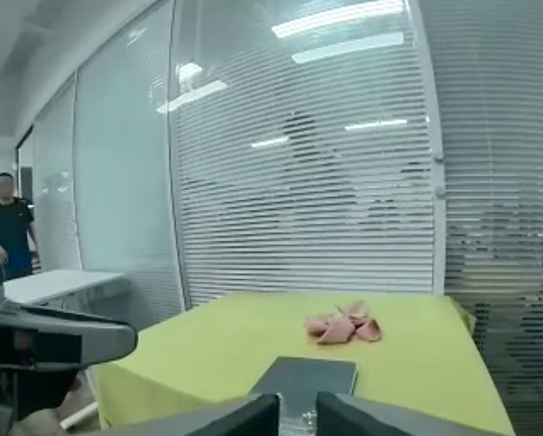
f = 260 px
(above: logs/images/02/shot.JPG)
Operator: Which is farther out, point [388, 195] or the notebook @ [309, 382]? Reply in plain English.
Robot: I'd go with point [388, 195].
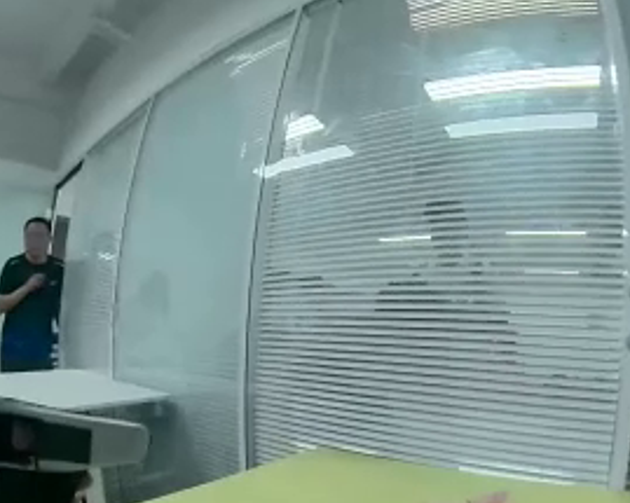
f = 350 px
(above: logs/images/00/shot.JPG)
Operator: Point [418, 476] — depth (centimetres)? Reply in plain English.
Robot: 60.5 centimetres.
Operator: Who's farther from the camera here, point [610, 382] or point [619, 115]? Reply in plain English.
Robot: I'd go with point [619, 115].
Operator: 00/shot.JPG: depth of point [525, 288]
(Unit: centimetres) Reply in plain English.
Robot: 64.8 centimetres.
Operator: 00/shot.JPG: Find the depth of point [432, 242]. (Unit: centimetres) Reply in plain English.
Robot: I'd say 81.3 centimetres.
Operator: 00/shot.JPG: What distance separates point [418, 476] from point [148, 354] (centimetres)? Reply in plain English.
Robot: They're about 127.1 centimetres apart.
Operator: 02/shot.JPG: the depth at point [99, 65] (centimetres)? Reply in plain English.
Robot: Looks like 150.1 centimetres.
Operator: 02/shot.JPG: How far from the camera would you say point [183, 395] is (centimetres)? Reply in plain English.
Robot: 33.6 centimetres.
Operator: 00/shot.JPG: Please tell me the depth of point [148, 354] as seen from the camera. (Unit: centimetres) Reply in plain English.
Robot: It's roughly 150.0 centimetres from the lens.
